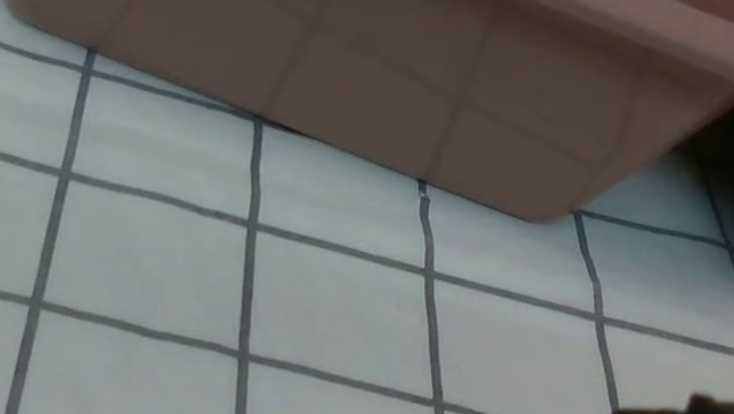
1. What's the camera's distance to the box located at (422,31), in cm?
Approx. 28 cm.
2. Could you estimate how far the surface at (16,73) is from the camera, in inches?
Approx. 12 in.
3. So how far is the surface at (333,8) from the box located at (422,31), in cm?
Approx. 2 cm.
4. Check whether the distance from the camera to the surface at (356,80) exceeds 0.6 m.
No.
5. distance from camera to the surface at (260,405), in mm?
Approx. 260 mm.
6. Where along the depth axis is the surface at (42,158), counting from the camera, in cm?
Approx. 28 cm.
